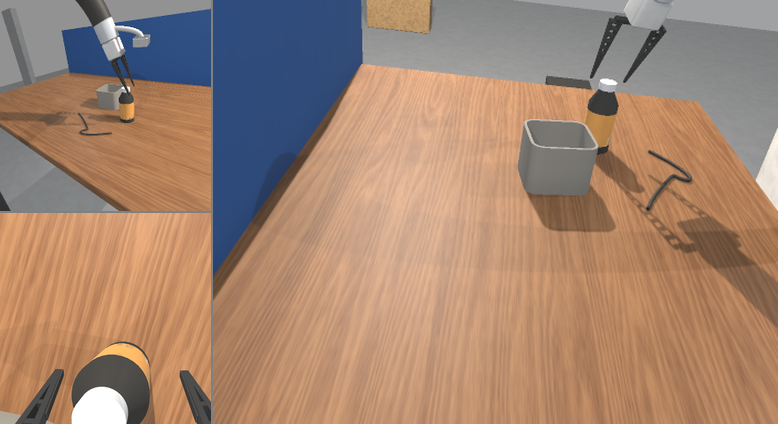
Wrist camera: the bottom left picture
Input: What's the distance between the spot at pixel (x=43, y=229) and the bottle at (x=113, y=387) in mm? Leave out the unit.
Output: 195
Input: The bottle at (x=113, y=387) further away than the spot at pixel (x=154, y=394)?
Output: No.
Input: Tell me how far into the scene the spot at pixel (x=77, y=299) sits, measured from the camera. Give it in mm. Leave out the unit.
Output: 278
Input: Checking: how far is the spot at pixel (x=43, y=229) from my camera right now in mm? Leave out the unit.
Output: 281
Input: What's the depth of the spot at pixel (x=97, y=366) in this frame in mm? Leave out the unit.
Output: 177
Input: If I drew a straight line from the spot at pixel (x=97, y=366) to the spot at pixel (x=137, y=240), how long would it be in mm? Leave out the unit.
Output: 146
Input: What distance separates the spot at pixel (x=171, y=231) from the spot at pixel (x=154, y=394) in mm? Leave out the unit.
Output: 163
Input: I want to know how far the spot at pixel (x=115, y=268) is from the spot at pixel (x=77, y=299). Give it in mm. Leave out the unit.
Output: 51
